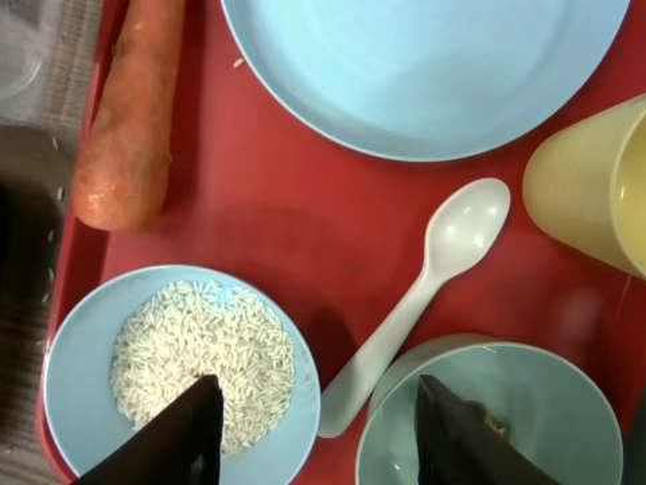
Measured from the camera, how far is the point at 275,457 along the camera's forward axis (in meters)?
0.206

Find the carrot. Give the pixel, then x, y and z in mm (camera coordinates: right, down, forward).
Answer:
(133, 109), at (-80, -56, 184)

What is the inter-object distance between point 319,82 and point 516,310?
0.503 ft

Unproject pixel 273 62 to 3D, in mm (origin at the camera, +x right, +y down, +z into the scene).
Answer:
(-23, -84, 203)

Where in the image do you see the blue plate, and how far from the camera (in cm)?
(431, 68), 21.1 cm

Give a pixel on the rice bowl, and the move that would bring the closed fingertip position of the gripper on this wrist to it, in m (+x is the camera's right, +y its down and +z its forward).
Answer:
(80,391), offset (-0.112, 0.035, 0.106)

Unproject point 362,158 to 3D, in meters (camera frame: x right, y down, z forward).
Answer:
(0.020, -0.042, 0.219)

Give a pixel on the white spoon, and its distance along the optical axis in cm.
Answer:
(431, 291), 21.7 cm

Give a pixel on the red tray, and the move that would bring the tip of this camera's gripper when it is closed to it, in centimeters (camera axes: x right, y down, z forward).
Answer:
[255,214], offset (-3.3, -4.8, 12.7)

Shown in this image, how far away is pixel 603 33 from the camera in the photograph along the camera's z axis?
195 millimetres

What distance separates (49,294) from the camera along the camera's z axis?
0.753 feet

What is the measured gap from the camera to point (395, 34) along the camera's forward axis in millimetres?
209

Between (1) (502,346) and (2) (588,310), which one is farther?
(2) (588,310)

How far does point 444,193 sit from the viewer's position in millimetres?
220

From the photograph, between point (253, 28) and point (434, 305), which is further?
point (434, 305)

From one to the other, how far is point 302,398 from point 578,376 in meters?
0.125

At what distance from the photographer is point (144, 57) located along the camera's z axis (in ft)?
0.610

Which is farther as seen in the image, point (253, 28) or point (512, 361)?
point (512, 361)

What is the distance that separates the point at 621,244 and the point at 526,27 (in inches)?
4.91

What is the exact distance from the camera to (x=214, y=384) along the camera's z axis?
0.089 meters

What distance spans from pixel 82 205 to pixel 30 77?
0.276ft

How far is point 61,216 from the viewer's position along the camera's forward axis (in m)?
0.224
